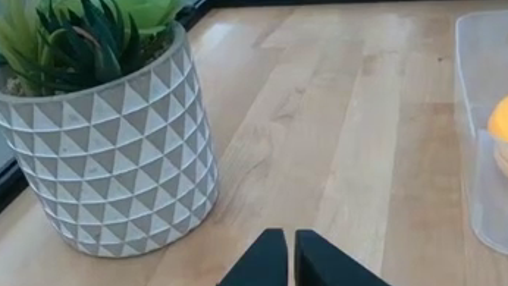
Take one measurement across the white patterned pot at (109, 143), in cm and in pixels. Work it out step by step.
True span ~ 12.3 cm
Edge pixels: (24, 170), (209, 128)
Apparent span = sqrt((209 - 24)**2 + (170 - 128)**2) = 190 px
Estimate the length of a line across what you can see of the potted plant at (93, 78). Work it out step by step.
True span ~ 12.5 cm
Edge pixels: (2, 127), (183, 30)
Apparent span = sqrt((183 - 2)**2 + (127 - 30)**2) = 205 px
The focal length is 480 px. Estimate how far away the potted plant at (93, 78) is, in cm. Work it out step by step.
Depth = focal length * true span / apparent span = 480 * 12.5 / 205 = 29.3 cm
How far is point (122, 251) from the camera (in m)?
0.328
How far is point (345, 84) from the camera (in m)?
0.492
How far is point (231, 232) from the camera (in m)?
0.339
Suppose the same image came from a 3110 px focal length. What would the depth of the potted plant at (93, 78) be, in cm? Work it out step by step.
Depth = focal length * true span / apparent span = 3110 * 12.5 / 205 = 189.6 cm
